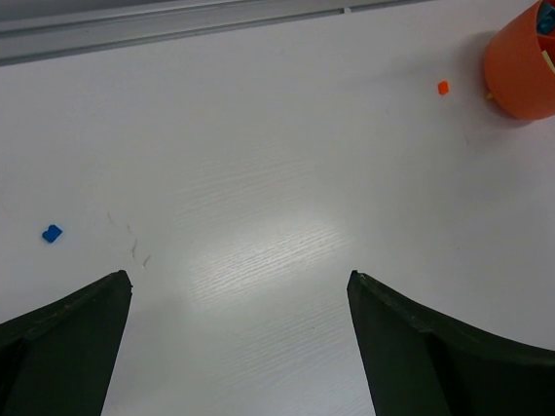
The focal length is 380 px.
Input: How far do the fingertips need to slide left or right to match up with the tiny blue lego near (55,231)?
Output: 0.183 m left or so.
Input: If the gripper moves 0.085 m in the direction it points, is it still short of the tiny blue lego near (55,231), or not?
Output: Yep
